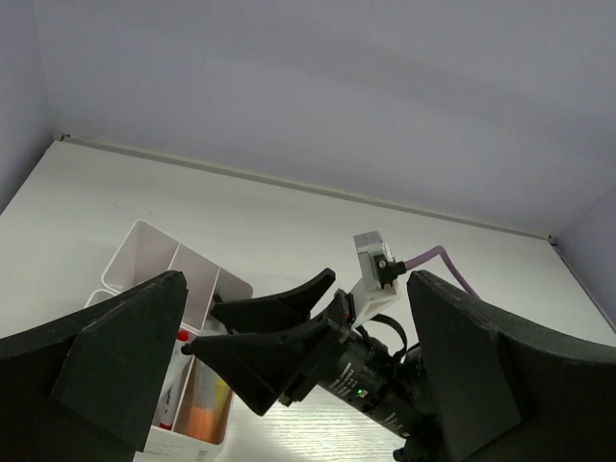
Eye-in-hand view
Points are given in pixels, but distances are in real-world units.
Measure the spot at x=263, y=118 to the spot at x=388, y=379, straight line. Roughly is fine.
21 in

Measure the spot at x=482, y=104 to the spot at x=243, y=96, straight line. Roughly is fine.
17 in

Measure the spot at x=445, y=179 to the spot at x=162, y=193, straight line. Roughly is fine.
23 in

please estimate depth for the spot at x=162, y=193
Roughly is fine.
24 in

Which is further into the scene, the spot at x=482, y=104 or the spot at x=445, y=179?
the spot at x=445, y=179

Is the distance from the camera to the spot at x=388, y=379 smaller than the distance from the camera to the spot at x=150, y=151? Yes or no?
yes

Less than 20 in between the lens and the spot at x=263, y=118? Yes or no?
no

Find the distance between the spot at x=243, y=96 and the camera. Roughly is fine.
26 in

